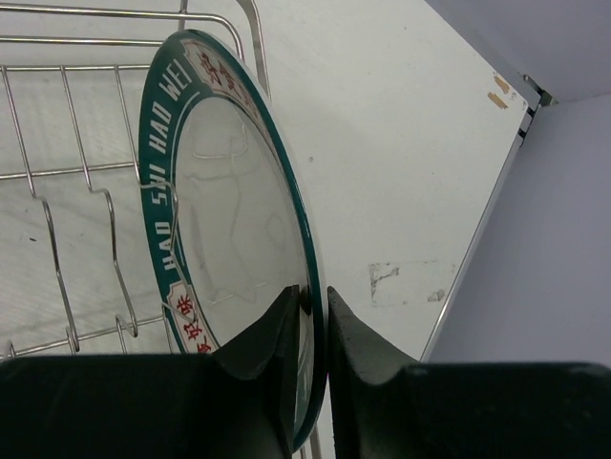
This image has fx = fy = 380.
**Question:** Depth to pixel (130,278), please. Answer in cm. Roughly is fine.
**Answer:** Roughly 28 cm.

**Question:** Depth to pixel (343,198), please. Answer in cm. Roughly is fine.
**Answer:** Roughly 34 cm.

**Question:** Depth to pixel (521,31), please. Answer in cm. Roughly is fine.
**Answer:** Roughly 38 cm.

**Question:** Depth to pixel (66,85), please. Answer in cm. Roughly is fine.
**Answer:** Roughly 24 cm.

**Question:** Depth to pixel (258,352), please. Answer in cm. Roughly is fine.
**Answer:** Roughly 8 cm.

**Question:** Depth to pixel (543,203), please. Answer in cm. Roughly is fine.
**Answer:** Roughly 42 cm.

